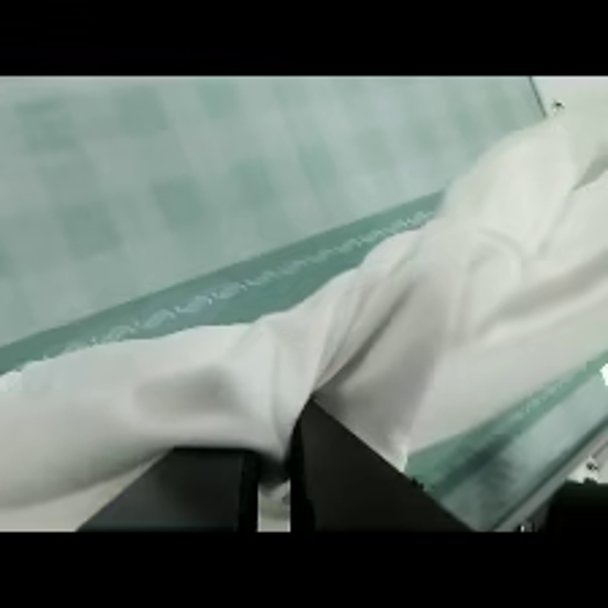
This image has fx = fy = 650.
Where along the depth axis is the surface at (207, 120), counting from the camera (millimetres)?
about 547 millimetres
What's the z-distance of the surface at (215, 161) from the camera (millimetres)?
about 543 millimetres
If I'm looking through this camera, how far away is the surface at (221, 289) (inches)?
about 20.6 inches
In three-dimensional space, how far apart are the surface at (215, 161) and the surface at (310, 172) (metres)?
about 0.098 metres
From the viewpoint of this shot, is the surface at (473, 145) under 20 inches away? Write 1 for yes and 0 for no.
0
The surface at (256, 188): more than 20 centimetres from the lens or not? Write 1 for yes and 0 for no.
1
